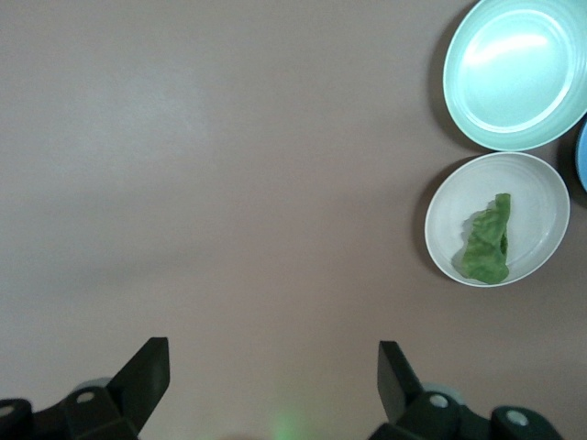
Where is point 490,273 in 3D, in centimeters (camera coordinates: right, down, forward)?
(27.5, 7.0, 50.1)

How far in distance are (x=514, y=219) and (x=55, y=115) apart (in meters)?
0.66

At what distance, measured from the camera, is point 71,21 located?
1.472 feet

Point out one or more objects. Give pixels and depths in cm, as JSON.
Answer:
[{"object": "beige plate", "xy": [544, 197], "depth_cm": 49.8}, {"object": "lettuce", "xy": [488, 242], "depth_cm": 48.7}]

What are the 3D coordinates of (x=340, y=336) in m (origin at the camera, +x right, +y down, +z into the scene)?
(0.073, 0.186, 0.583)

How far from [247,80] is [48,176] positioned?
0.32 meters

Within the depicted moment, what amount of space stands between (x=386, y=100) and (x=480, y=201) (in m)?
0.20

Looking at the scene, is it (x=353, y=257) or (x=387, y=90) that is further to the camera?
(x=353, y=257)

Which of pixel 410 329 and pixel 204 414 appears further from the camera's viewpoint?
pixel 204 414

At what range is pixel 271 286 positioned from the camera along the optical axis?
557mm

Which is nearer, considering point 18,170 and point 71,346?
point 18,170

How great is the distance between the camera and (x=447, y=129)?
48.2 cm

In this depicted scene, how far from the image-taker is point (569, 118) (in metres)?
0.45

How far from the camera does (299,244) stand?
0.54 meters

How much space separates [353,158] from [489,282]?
0.890 feet

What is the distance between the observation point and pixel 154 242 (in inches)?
21.19

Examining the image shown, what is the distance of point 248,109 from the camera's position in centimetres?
47.7

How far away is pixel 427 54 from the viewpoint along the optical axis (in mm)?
453
